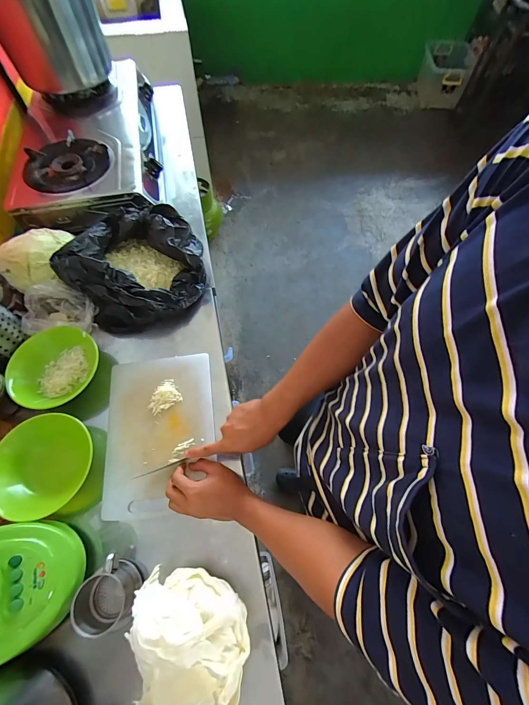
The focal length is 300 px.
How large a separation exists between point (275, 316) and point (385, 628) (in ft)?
4.675

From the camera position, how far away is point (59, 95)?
0.869 meters

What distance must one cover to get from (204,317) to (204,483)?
0.376 m

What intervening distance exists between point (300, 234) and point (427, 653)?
6.187 ft

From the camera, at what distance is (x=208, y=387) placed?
61.8cm

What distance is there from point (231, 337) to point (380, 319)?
1.175 meters

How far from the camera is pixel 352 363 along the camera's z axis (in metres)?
0.434

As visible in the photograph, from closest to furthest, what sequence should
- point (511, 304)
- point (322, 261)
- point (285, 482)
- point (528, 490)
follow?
point (528, 490) → point (511, 304) → point (285, 482) → point (322, 261)

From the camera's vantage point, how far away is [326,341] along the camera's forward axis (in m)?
0.442

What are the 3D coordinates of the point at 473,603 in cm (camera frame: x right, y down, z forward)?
(13.8, 16.7, 19.4)

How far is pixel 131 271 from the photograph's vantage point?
674 millimetres

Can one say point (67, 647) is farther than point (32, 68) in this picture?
No

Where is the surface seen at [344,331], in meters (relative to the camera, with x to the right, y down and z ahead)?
(0.115, -0.030, 0.425)

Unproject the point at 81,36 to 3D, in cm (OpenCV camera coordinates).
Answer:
(-48.5, -83.4, 79.2)

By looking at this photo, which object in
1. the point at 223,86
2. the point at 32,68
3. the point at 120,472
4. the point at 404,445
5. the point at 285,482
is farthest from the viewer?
the point at 223,86

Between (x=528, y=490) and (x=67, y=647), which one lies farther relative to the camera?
(x=67, y=647)

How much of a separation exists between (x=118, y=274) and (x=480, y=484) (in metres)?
0.670

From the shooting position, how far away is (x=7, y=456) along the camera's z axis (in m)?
0.487

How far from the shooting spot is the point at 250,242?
1821 mm

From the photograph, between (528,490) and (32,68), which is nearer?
(528,490)

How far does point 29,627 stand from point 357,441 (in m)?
0.532

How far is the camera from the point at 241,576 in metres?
0.492

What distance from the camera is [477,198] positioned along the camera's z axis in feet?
0.842
